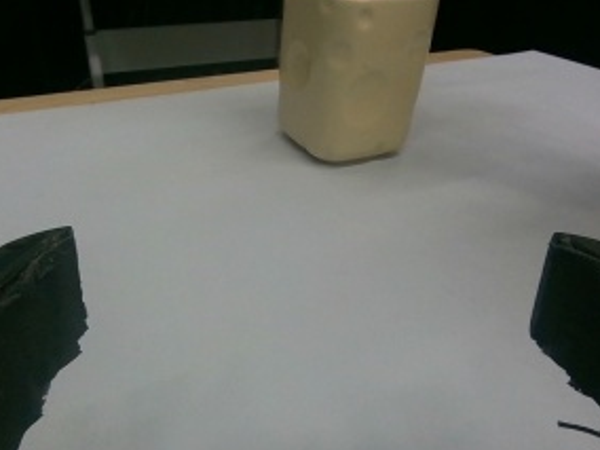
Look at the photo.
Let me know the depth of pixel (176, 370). 0.180 meters
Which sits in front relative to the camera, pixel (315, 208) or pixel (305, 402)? pixel (305, 402)
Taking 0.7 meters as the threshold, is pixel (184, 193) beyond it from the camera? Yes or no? no
